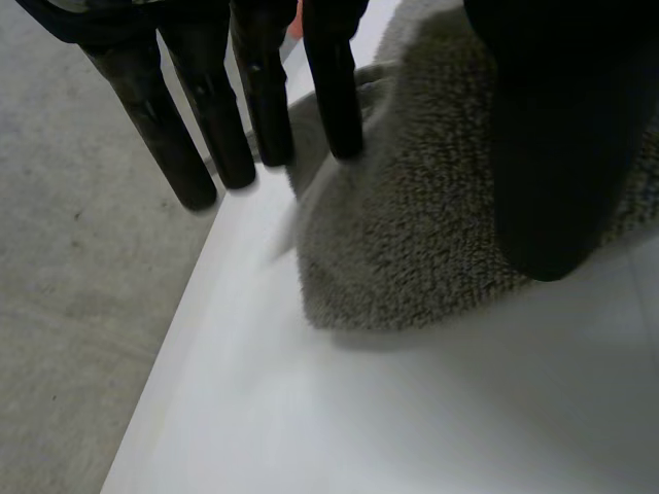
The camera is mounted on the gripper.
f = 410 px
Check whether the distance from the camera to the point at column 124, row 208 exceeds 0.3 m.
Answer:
yes
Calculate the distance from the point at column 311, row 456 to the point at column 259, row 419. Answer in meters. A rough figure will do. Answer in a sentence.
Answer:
From the point at column 311, row 456 to the point at column 259, row 419 it is 0.06 m.
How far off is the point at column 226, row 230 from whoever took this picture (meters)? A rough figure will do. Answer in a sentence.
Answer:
From the look of it, the point at column 226, row 230 is 0.53 m from the camera.
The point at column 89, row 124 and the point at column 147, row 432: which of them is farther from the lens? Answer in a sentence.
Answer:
Ranking the point at column 89, row 124 and the point at column 147, row 432 by depth, the farther comes out as the point at column 89, row 124.
